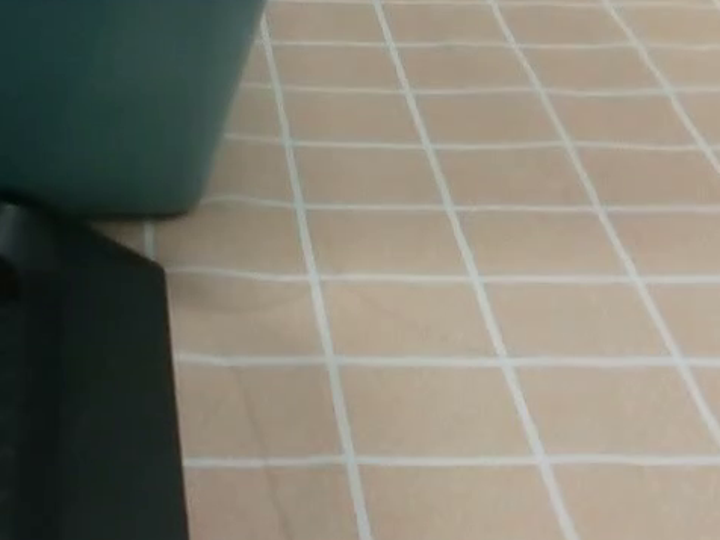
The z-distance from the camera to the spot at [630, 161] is 47 cm.
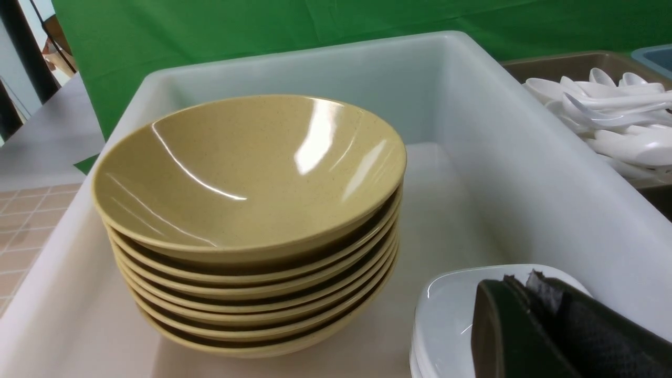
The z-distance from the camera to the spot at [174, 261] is 28 cm.
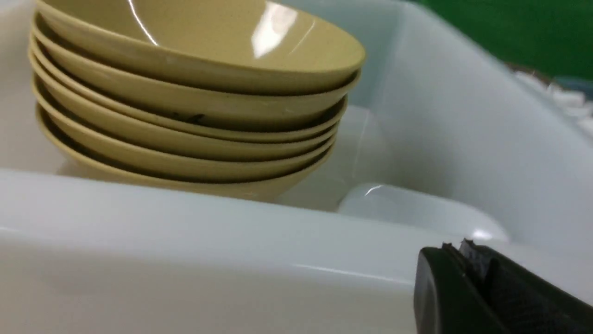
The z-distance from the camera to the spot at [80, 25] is 20 cm.
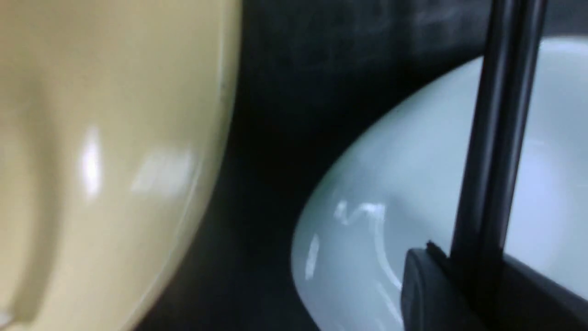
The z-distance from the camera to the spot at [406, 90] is 14 cm.
